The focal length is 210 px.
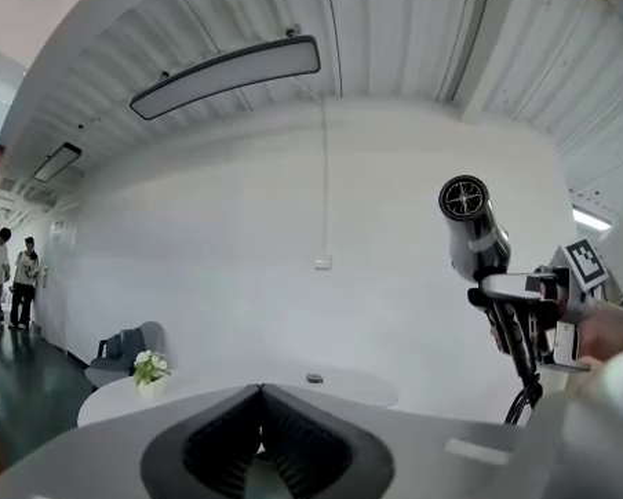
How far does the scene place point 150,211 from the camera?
4.885 feet

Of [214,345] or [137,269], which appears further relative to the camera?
[137,269]

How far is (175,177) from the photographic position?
60.54 inches

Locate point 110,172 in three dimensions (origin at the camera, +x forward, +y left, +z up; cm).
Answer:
(176.7, 231.5, 105.7)

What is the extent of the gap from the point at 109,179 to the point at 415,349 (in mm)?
3326

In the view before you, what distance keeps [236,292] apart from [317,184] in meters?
0.865

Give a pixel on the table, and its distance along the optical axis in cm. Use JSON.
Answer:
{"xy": [356, 383], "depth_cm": 84.6}

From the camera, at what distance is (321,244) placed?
4.070 feet

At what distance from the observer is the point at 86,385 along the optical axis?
99.7 centimetres

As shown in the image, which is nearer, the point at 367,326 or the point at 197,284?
the point at 367,326

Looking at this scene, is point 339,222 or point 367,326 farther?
point 339,222

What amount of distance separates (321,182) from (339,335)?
0.932m

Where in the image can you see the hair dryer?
(467, 218)

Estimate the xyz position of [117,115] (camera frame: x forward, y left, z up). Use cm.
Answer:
(128.5, 167.1, 136.9)

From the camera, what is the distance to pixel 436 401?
3.100 feet

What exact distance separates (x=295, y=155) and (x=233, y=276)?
0.930m

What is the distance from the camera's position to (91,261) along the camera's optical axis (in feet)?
4.891

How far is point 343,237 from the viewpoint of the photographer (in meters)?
1.237

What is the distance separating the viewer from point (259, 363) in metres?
1.091
